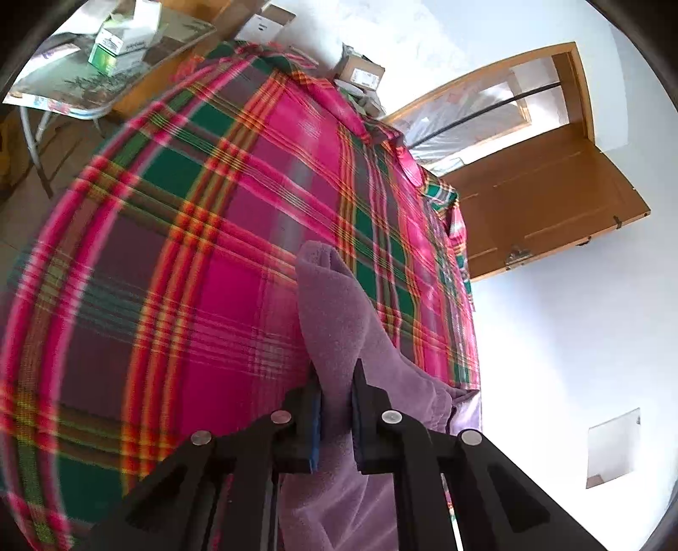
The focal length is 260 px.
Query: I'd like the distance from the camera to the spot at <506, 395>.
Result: 123.5 centimetres
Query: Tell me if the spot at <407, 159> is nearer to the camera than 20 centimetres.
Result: No
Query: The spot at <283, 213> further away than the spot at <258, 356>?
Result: Yes
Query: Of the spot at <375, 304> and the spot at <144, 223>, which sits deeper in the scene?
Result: The spot at <375, 304>
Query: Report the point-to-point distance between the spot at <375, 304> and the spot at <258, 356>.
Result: 15.3 centimetres
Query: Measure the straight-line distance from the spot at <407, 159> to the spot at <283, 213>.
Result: 41.3 centimetres
